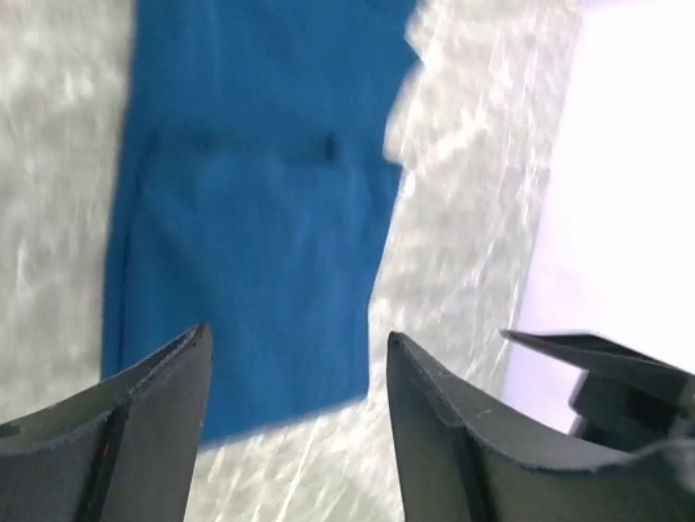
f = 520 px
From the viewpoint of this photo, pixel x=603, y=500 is 4.3 cm away.
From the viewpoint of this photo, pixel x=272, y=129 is 34.0 cm away.
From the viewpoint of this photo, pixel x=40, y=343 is 26.2 cm away.
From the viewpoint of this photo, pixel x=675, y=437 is 31.7 cm away.
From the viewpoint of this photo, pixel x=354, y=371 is 49.4 cm away.
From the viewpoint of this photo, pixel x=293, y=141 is 35.6 cm away.
